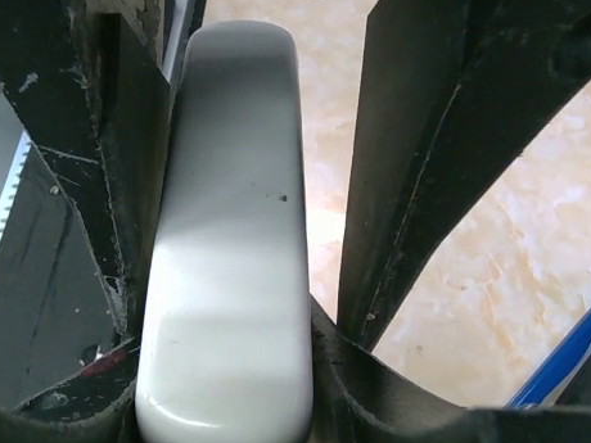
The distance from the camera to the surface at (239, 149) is 3.8 in.
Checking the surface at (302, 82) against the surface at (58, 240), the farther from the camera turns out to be the surface at (302, 82).
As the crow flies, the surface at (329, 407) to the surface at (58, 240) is 14.2 in.
